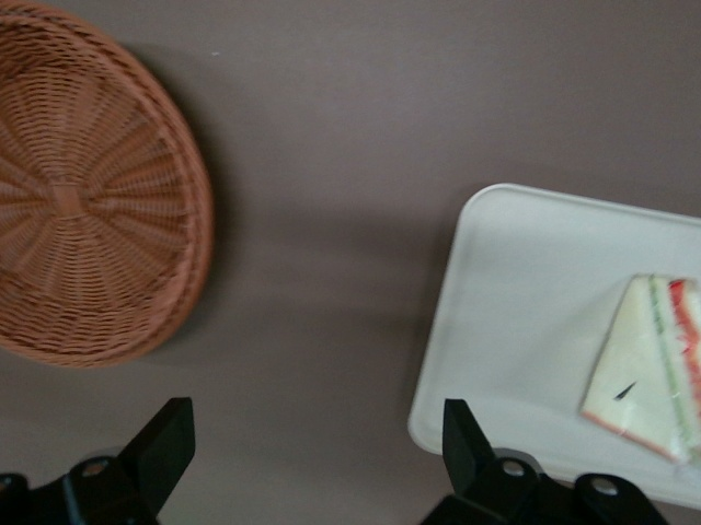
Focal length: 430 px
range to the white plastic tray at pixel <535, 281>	36.8 cm
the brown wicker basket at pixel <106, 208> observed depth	37.5 cm
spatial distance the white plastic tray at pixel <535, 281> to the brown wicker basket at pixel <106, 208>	38.2 cm
